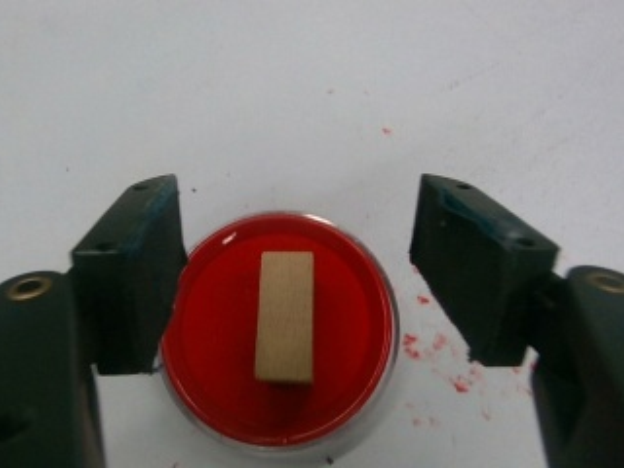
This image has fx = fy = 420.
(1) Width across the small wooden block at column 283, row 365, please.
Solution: 1.5 cm
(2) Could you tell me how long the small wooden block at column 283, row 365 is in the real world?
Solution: 3.5 cm
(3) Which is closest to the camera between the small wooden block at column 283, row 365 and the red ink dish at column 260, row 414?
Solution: the small wooden block
